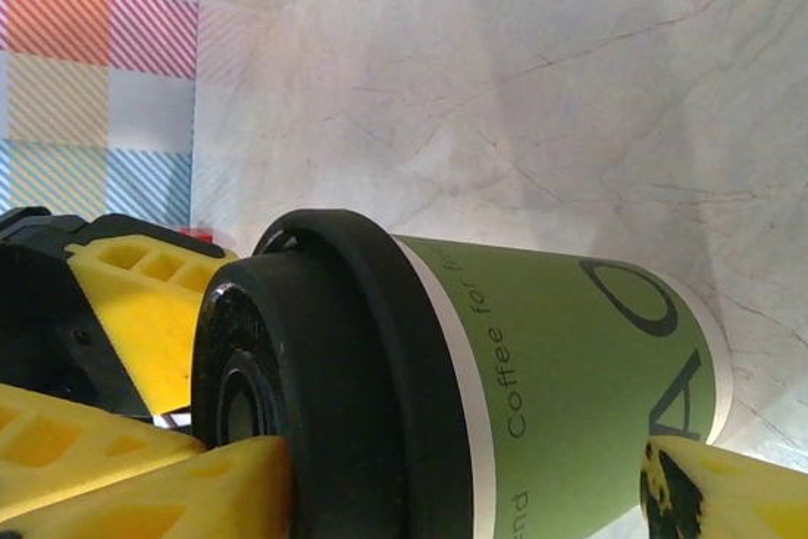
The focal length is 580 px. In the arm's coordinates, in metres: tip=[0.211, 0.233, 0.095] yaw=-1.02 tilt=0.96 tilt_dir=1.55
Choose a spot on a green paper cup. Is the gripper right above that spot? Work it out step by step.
Green paper cup: pixel (531, 367)
Where the gripper would land: (469, 466)
Offset right in the picture ≈ 0.000 m
Offset up in the picture ≈ 0.014 m
Picture right, in the arm's axes = (cos(yaw), sin(yaw)) = (cos(-1.02), sin(-1.02)) = (0.523, -0.852)
Picture up, in the arm's axes = (-sin(yaw), cos(yaw)) = (0.852, 0.523)
Move = offset right × picture right + offset up × picture up = 0.000 × (0.523, -0.852) + 0.014 × (0.852, 0.523) = (0.012, 0.007) m
Target = tip + move = (0.211, 0.233) + (0.012, 0.007) = (0.223, 0.240) m
Distance to move = √(0.012² + 0.007²) = 0.014 m
Lined up (within 0.02 m)? 0.014 < 0.02, so yes
